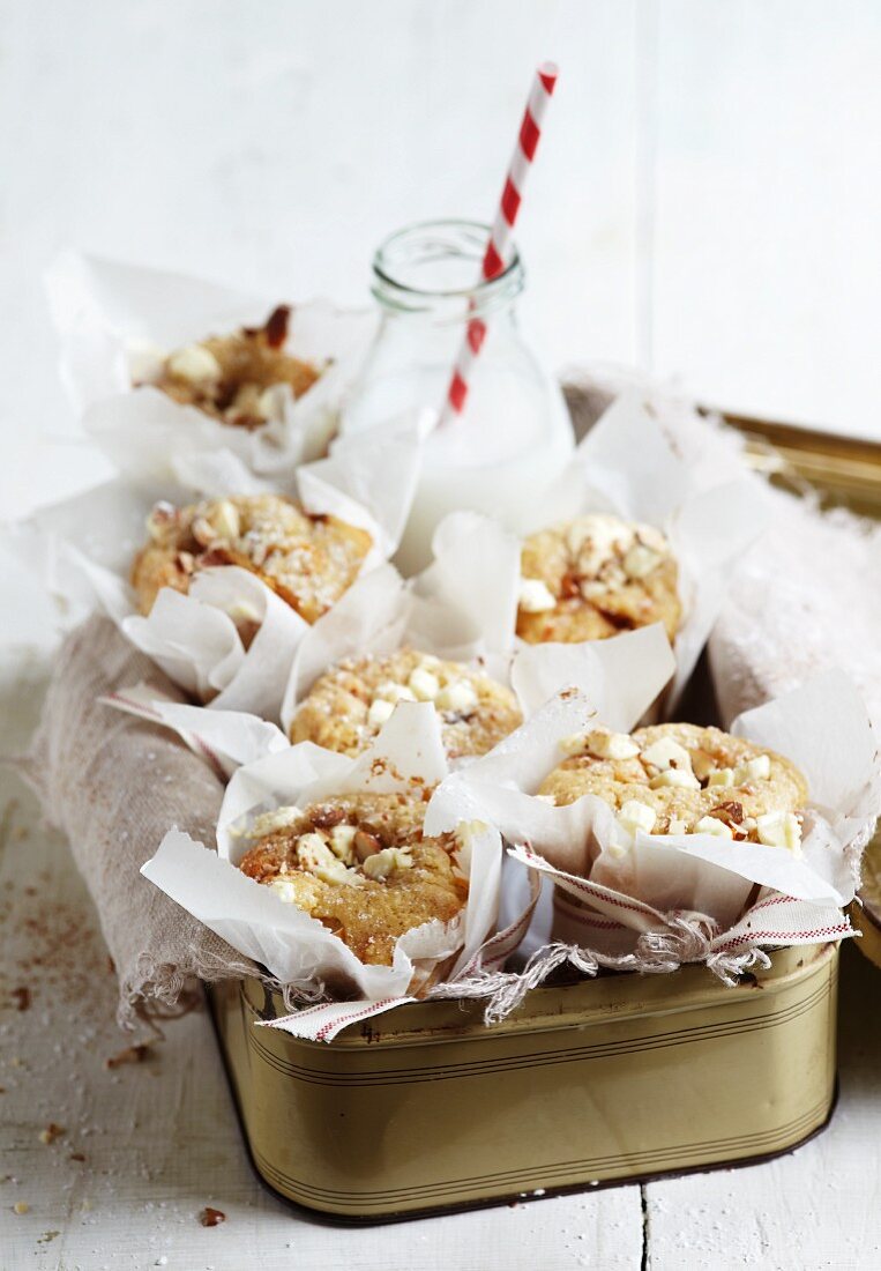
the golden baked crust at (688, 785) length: 2.8 in.
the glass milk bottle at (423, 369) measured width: 2.6 in.
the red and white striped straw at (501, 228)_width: 0.2 in.
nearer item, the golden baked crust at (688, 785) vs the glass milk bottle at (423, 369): The golden baked crust.
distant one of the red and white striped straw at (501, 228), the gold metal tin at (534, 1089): The red and white striped straw.
